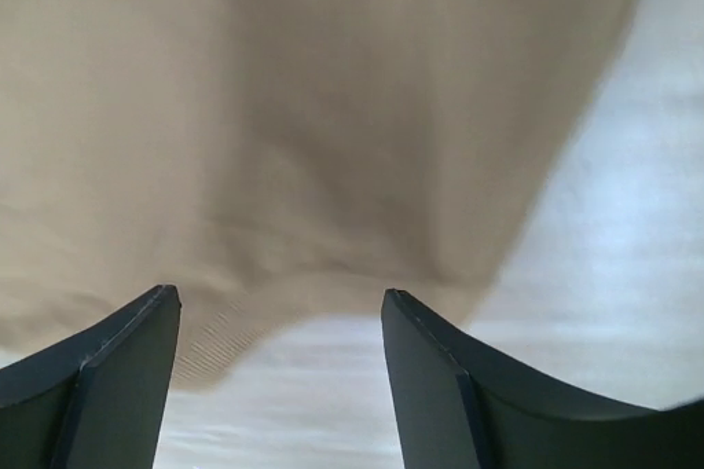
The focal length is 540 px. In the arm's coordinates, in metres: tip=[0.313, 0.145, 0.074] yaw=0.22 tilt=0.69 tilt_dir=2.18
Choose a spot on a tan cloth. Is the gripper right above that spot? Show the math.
Tan cloth: pixel (286, 112)
Spot straight below the gripper: (325, 247)
Offset right in the image ≈ -0.015 m
Offset up in the image ≈ 0.049 m
Image right, in the arm's axes = (cos(yaw), sin(yaw)) = (cos(0.22), sin(0.22)) = (0.976, 0.218)
Image up, in the arm's axes = (-sin(yaw), cos(yaw)) = (-0.218, 0.976)
Move = offset right × image right + offset up × image up = -0.015 × (0.976, 0.218) + 0.049 × (-0.218, 0.976) = (-0.025, 0.045) m
New position = tip + move = (0.313, 0.145) + (-0.025, 0.045) = (0.288, 0.190) m
Distance to move = √((-0.025)² + 0.045²) = 0.051 m
Lined up (within 0.02 m)? 0.051 ≥ 0.02, so no
